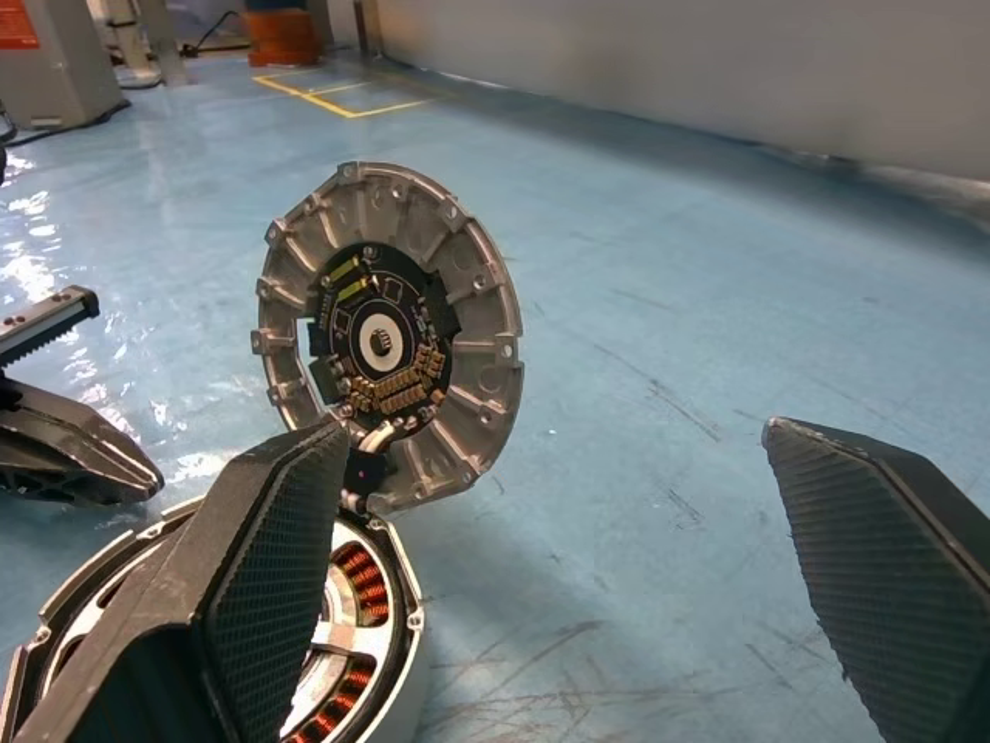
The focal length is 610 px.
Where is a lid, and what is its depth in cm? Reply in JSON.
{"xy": [393, 277], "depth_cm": 16.0}
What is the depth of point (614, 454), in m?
0.240
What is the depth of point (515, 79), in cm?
80.7
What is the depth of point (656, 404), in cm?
26.4
